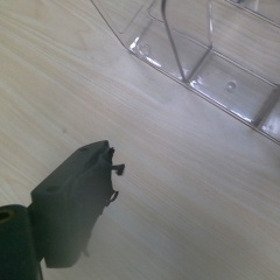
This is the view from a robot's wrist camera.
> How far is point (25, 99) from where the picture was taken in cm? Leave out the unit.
31.2
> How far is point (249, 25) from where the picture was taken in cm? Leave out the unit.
24.1
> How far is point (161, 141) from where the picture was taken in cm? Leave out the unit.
25.2
